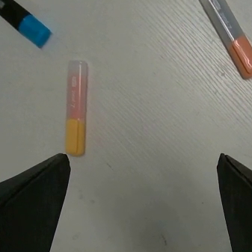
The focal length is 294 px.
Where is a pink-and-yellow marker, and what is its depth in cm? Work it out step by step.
Pixel: (75, 117)
Edge pixels: (74, 155), (78, 61)
Size in the image = sqrt((78 - 74)^2 + (155 - 61)^2) = 94 px
Real size: about 11.7 cm
Depth = focal length * real size / size in the image = 294 * 11.7 / 94 = 36.6 cm
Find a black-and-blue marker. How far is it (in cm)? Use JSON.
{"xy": [17, 16], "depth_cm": 36.4}
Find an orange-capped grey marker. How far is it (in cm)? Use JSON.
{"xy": [230, 30], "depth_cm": 32.9}
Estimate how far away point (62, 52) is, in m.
0.372
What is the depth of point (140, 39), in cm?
35.7
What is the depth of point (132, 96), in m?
0.362
